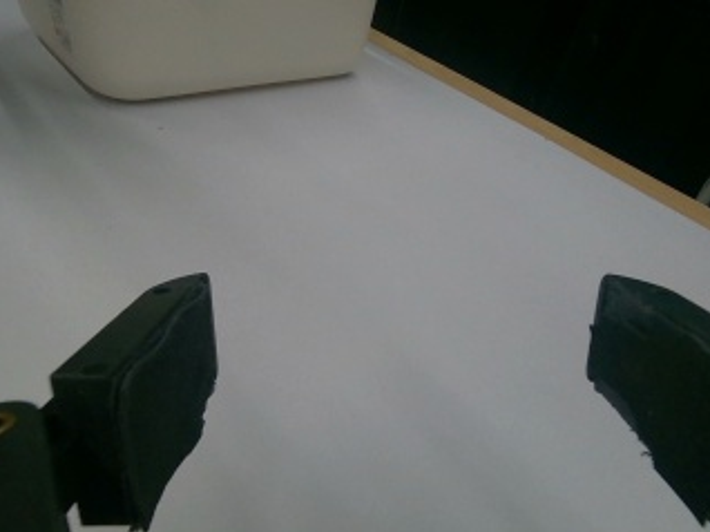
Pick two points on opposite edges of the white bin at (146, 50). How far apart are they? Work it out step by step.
Physical span ≈ 23.7 cm
Edge pixels: (50, 50), (360, 50)
Span in pixels = 360 - 50 = 310 px
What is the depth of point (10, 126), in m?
0.28
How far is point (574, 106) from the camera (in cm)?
148.2
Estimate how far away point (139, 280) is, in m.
0.21
